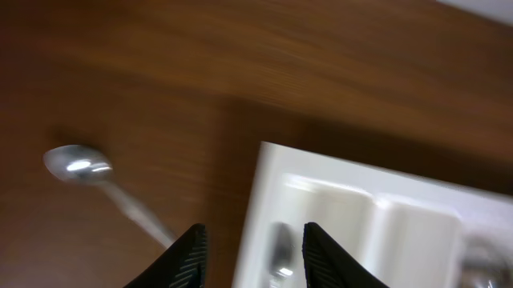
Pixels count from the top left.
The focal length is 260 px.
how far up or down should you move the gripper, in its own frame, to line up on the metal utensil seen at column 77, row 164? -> down: 3.6 centimetres
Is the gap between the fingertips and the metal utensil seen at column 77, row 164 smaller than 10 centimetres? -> no
